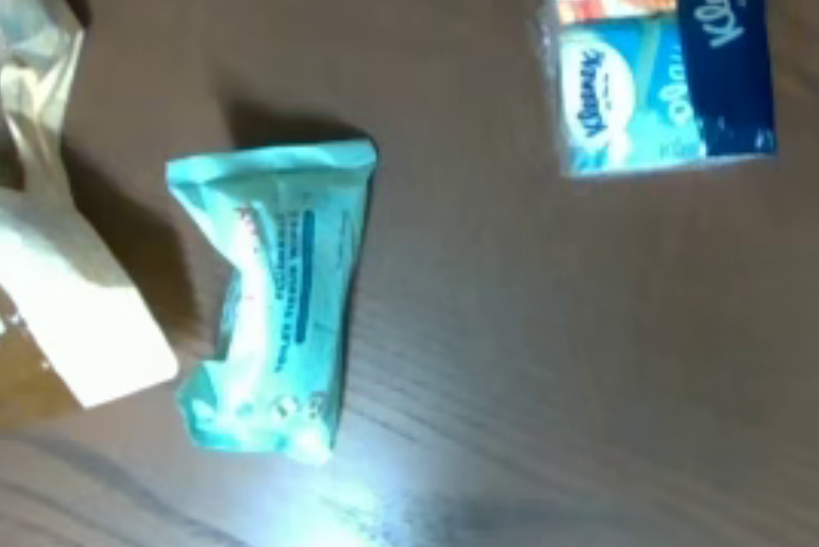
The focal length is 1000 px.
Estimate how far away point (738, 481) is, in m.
0.400
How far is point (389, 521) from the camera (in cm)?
41.6
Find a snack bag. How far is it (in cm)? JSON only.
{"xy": [1, 331], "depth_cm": 38.3}
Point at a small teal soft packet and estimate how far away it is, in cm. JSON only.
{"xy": [273, 197], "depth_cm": 36.8}
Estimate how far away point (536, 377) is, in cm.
40.7
